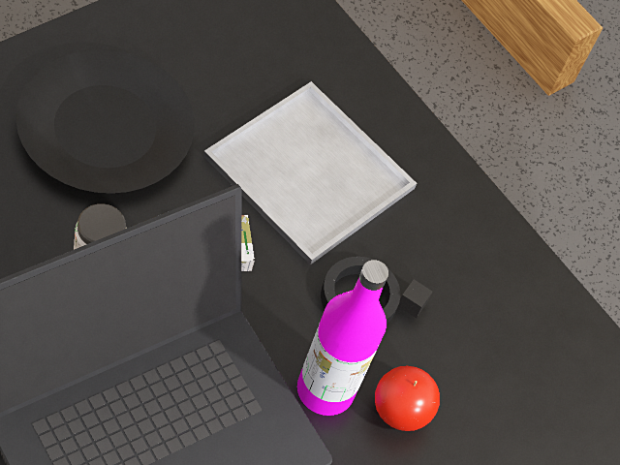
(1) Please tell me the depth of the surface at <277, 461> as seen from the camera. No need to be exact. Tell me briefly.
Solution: Around 6 feet.
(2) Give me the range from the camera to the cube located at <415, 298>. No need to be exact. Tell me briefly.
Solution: 6 feet, roughly.
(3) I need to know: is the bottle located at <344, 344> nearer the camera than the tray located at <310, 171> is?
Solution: Yep
